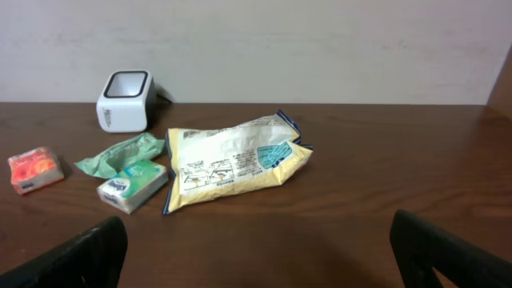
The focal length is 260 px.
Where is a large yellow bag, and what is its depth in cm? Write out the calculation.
Location: (232, 163)
Edge pixels: (172, 170), (298, 137)
Size in the image = √((298 - 172)² + (170 - 137)²) = 130 px
Real size ≈ 17.5 cm
Depth = focal length · real size / size in the image = 260 · 17.5 / 130 = 35.0 cm
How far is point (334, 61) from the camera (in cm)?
55.1
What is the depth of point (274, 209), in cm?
32.1
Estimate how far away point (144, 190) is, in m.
0.321
